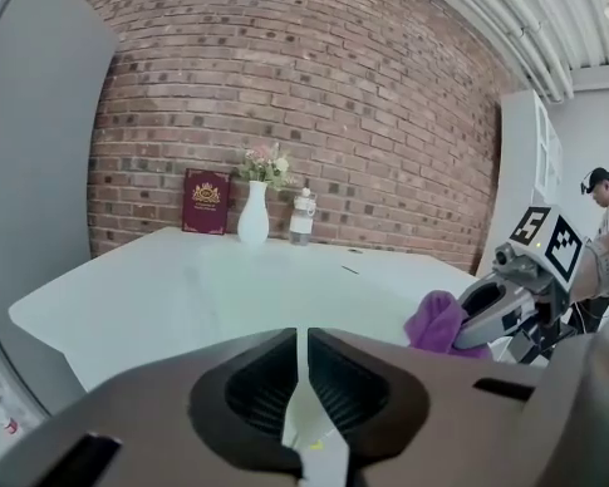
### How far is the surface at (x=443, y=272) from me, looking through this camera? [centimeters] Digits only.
64.4

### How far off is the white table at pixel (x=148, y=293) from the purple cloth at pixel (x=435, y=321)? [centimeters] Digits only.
40.7

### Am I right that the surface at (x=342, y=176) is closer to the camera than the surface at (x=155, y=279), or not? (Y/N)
N

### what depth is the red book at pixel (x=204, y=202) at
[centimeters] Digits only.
60.5

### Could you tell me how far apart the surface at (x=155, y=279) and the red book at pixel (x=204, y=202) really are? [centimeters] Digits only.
38.4

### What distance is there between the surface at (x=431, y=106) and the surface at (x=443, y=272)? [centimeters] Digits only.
82.5

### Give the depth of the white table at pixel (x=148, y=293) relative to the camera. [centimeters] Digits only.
25.2

